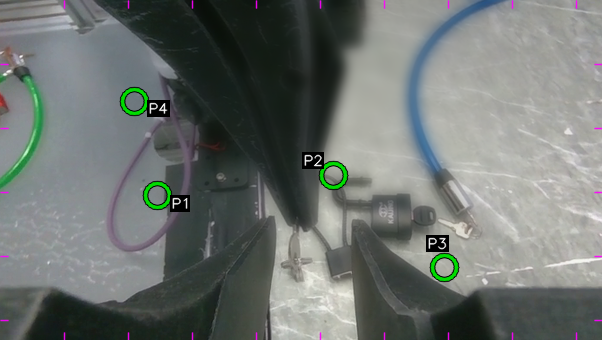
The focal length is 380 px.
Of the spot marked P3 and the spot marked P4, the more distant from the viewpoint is the spot marked P4.
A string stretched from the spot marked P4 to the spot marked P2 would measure 335 mm.
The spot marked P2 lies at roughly 512 mm from the camera.
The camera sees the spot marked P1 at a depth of 519 mm.
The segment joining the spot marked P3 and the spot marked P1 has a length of 382 mm.
